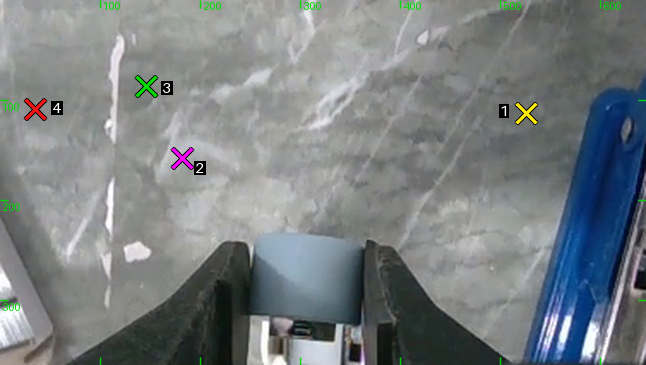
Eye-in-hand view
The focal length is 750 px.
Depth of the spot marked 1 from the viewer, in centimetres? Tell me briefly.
Somewhere near 19.3 cm.
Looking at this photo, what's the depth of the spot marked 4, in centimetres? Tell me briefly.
Somewhere near 21.9 cm.
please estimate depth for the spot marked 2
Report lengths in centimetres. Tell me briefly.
Looks like 21.4 cm.
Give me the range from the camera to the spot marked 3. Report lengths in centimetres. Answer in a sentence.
That's 21.1 cm.
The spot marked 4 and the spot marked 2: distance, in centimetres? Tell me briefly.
4.7 cm
